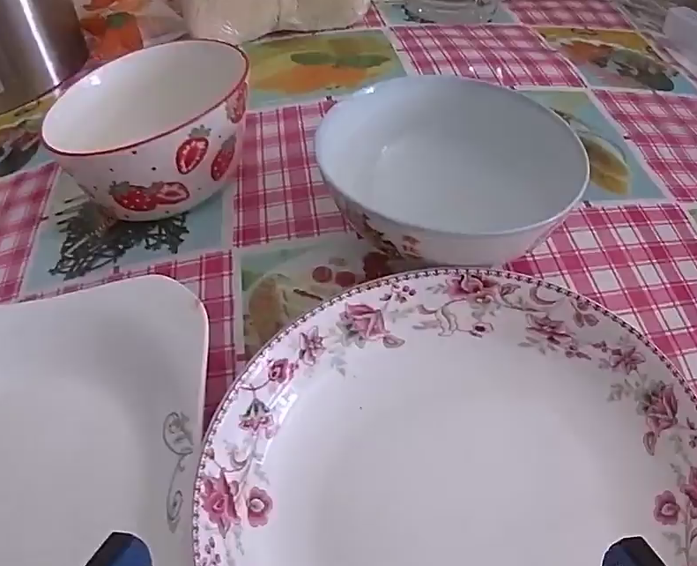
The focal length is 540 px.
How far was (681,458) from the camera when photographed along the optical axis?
16.0cm

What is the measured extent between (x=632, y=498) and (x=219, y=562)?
0.144 m

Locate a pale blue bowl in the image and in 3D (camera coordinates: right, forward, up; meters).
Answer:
[450, 172], at (0.047, 0.248, 0.053)

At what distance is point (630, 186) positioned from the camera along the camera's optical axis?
28.1cm

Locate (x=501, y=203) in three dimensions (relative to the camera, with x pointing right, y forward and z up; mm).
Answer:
(67, 234, 37)

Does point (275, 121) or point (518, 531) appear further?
point (275, 121)

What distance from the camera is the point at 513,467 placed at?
17.7 cm

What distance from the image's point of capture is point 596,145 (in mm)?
305

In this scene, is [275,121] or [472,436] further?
[275,121]

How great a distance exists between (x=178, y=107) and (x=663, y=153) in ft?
0.991

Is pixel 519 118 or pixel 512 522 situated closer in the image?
pixel 512 522

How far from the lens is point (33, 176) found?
0.324 meters

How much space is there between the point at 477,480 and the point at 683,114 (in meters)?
0.330

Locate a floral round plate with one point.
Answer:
[463, 507]

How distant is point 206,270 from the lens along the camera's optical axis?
0.252 m

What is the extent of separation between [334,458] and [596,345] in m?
0.108

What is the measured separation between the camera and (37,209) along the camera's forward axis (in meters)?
0.300

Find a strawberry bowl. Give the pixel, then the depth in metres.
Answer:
[151, 141], 0.223 metres

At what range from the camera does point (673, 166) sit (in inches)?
11.60

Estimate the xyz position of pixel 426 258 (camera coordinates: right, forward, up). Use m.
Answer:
(0.029, 0.201, 0.009)
